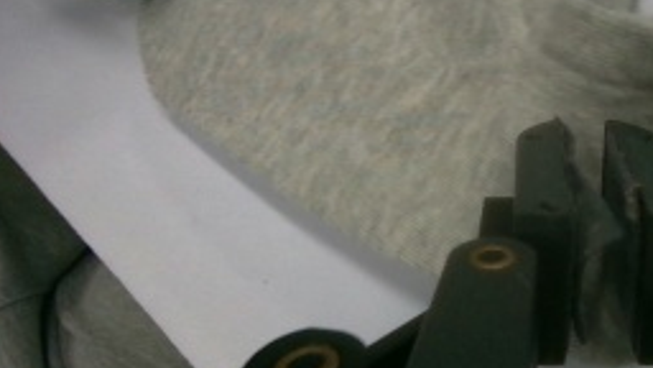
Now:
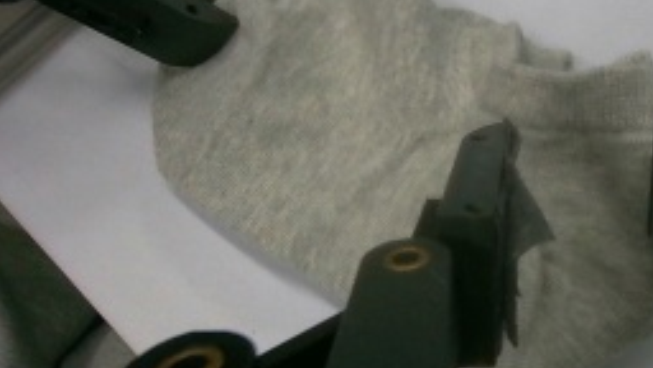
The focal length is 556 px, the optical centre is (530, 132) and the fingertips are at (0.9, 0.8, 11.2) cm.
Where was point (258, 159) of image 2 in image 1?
[268, 80]
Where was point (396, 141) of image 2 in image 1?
[438, 76]
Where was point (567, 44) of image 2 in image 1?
out of view
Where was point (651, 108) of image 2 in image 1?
out of view
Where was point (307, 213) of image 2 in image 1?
[331, 149]
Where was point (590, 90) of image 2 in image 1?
out of view
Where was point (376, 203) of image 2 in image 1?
[415, 147]
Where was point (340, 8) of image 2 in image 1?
out of view
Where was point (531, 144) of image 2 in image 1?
[603, 99]
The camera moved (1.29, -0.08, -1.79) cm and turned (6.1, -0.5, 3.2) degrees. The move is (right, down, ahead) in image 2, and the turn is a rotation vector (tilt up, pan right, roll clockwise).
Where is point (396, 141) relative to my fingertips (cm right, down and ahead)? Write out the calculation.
In image 1: (438, 76)
Lens distortion: small
Corrected for the turn = (438, 76) rotated by (-6.1, 0.5, -3.2) degrees = (442, 140)
Parallax in x = 442 - 396 = 46 px
Pixels from centre = 442 - 530 = -88 px
Depth = (focal length × move right - pixels from centre × move ahead) / parallax = (556 × 1.29 - (-88) × (-1.79)) / 46 = (717.24 - 157.52) / 46 = 559.72 / 46 = 12.2 cm
Right of the camera = (x - centre x) × depth / focal length = (396 - 530) × 12.2 / 556 = -2.9 cm
Down from the camera = (y - centre y) × depth / focal length = (141 - 132) × 12.2 / 556 = 0.2 cm
Offset = (right, down, depth) - fingertips = (-2.9, 0.2, 12.2) - (0.9, 0.8, 11.2) = (-3.8, -0.6, 1.0) cm
If I closed now, would that point be between the fingertips? maybe
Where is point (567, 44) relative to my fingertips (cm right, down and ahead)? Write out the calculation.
In image 1: out of view, so can't triangulate
Depth by eye ≈ 16.2 cm
Right of the camera = (x - centre x) × depth / focal length = (567 - 530) × 16.2 / 556 = 1.1 cm
Down from the camera = (y - centre y) × depth / focal length = (44 - 132) × 16.2 / 556 = -2.6 cm
Offset = (right, down, depth) - fingertips = (1.1, -2.6, 16.2) - (0.9, 0.8, 11.2) = (0.2, -3.4, 5.0) cm
If I closed now, would that point be between the fingertips? no
